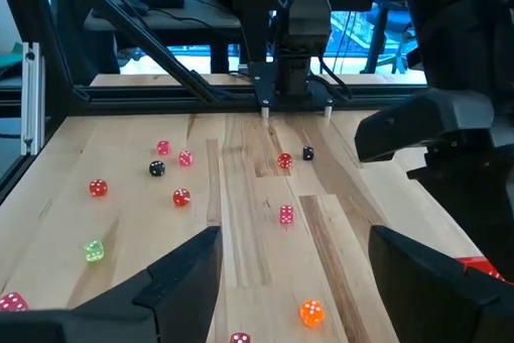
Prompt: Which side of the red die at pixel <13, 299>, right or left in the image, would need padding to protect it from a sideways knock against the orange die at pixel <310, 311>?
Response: right

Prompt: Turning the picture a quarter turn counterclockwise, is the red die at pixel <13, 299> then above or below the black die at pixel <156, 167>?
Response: below

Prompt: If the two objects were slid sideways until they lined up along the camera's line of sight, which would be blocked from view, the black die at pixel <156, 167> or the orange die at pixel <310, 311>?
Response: the black die

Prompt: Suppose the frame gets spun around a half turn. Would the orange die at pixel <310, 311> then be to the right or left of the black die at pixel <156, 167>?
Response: left

